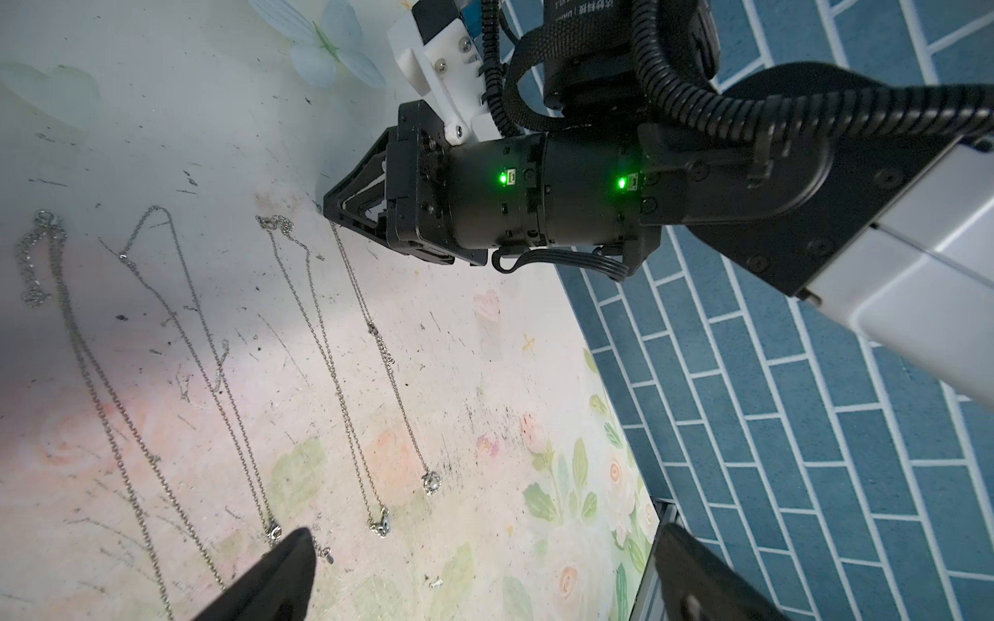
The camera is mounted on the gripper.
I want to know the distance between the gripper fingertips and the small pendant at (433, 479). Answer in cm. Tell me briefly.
The gap is 18.0 centimetres.
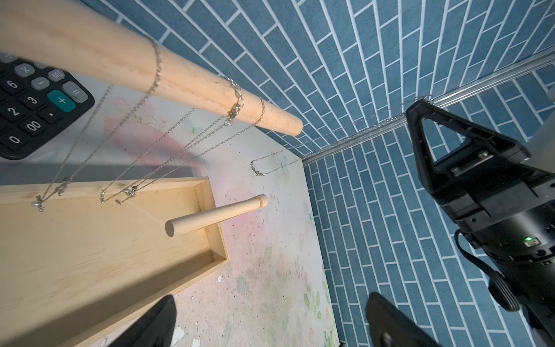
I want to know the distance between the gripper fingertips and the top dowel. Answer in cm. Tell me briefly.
The gap is 11.3 centimetres.
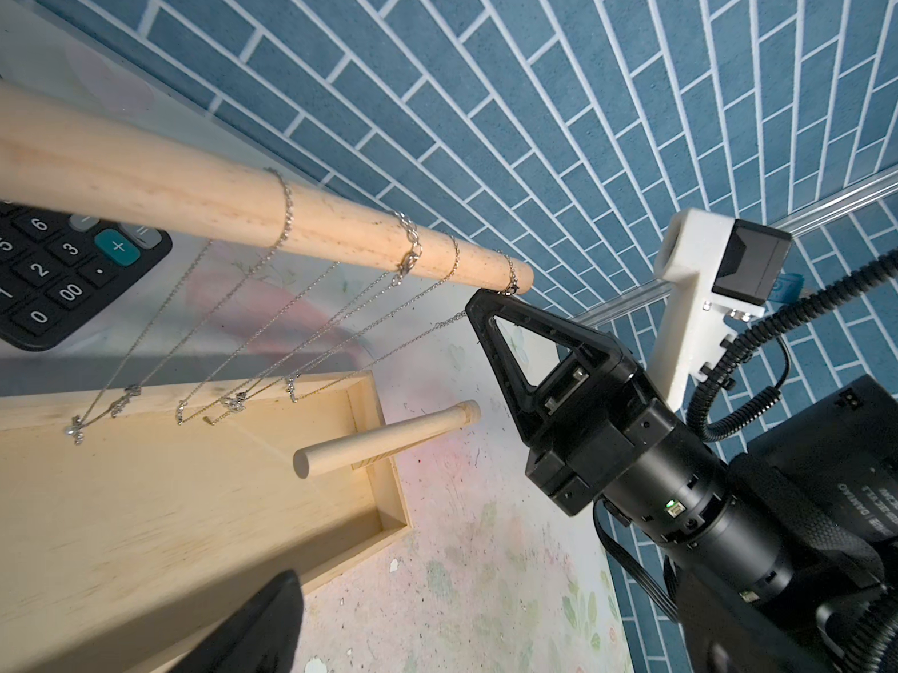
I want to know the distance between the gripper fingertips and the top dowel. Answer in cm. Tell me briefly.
The gap is 11.5 centimetres.
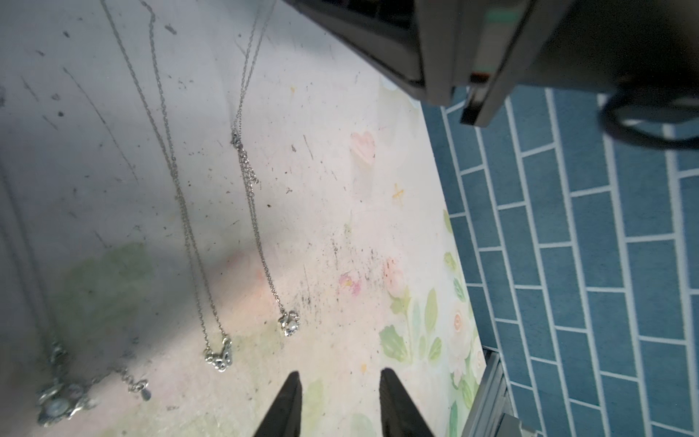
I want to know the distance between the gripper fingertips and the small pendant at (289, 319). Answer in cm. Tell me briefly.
The gap is 8.1 centimetres.
